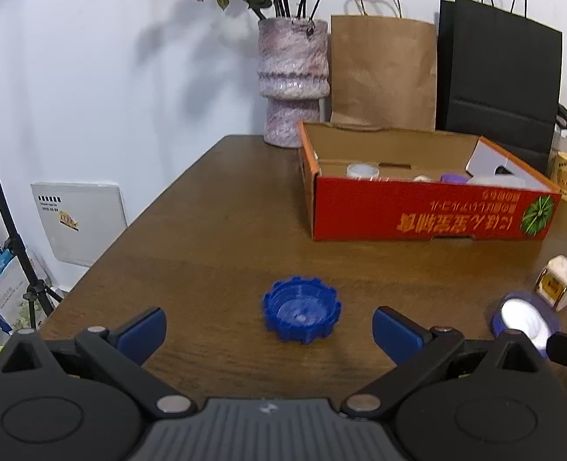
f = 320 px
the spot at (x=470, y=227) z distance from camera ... 32cm
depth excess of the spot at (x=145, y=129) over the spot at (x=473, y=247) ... 41cm
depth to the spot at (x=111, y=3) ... 56cm
